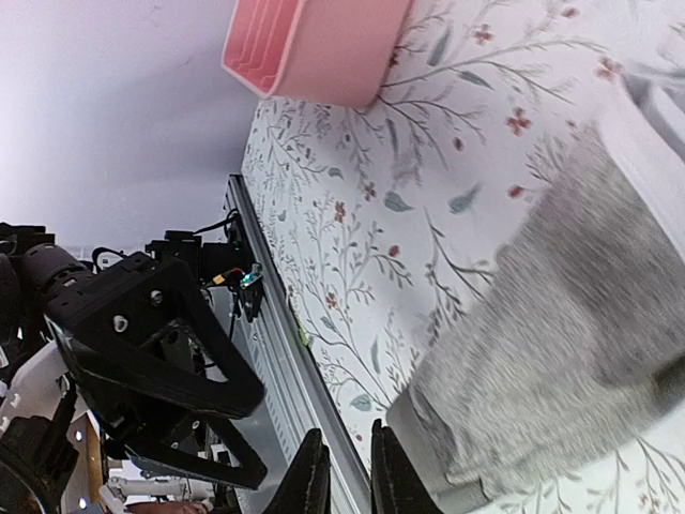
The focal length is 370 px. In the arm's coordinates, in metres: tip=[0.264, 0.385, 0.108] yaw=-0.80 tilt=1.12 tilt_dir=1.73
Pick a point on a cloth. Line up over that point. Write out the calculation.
Cloth: at (512, 404)
Where the gripper would land: (514, 386)
Error right in the picture ≈ -0.001 m
Error up in the picture ≈ -0.008 m
Picture right, in the arm's axes = (cos(yaw), sin(yaw)) = (cos(-0.80), sin(-0.80)) = (0.697, -0.717)
Picture up, in the arm's axes = (-sin(yaw), cos(yaw)) = (0.717, 0.697)
Move = error right · picture right + error up · picture up = -0.001 · (0.697, -0.717) + (-0.008) · (0.717, 0.697) = (-0.006, -0.005) m
Target = tip + move = (0.264, 0.385) + (-0.006, -0.005) = (0.258, 0.380) m
Length of the move = √((-0.006)² + (-0.005)²) = 0.008 m
Lined up before moving (within 0.02 m)? 0.008 < 0.02, so yes
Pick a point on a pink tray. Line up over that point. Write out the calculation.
Pink tray: at (315, 50)
Where the gripper would land: (514, 386)
Error right in the picture ≈ -0.096 m
Error up in the picture ≈ 0.198 m
Picture right, in the arm's axes = (cos(yaw), sin(yaw)) = (cos(-0.80), sin(-0.80)) = (0.697, -0.717)
Picture up, in the arm's axes = (-sin(yaw), cos(yaw)) = (0.717, 0.697)
Move = error right · picture right + error up · picture up = -0.096 · (0.697, -0.717) + 0.198 · (0.717, 0.697) = (0.075, 0.207) m
Target = tip + move = (0.264, 0.385) + (0.075, 0.207) = (0.339, 0.592) m
Length of the move = √(0.075² + 0.207²) = 0.220 m
Lined up before moving (within 0.02 m)? 0.220 ≥ 0.02, so no
